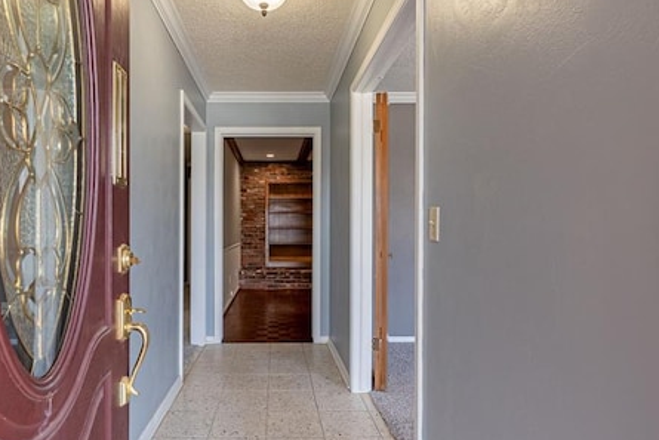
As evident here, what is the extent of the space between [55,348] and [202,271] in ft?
10.8

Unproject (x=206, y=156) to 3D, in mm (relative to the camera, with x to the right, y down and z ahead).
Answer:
(-1179, -603, 4030)

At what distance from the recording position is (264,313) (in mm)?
5678

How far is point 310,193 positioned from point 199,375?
18.4ft

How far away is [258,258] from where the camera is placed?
8235 mm

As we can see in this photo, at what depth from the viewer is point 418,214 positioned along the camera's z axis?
165 cm

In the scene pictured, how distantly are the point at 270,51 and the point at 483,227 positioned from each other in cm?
247

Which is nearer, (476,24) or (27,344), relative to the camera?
(27,344)

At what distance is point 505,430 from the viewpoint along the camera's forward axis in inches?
41.6

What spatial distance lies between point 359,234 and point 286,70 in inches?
60.7

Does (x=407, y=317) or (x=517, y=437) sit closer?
(x=517, y=437)

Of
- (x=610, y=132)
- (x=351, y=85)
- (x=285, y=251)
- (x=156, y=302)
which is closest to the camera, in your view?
(x=610, y=132)

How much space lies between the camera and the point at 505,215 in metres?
1.07

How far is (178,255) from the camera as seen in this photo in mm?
2998

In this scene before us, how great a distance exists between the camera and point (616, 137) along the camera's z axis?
0.74 meters

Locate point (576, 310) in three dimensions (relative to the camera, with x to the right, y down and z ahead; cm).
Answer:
(45, 17, 83)

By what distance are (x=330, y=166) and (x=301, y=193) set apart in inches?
178

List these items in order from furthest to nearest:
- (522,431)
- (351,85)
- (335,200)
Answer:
(335,200)
(351,85)
(522,431)

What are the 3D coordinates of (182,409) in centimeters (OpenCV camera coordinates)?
(-92, 118, 259)

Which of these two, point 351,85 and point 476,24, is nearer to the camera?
point 476,24

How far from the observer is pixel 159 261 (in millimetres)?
2485

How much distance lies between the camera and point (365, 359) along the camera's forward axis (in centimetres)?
294

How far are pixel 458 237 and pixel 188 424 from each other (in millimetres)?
1961
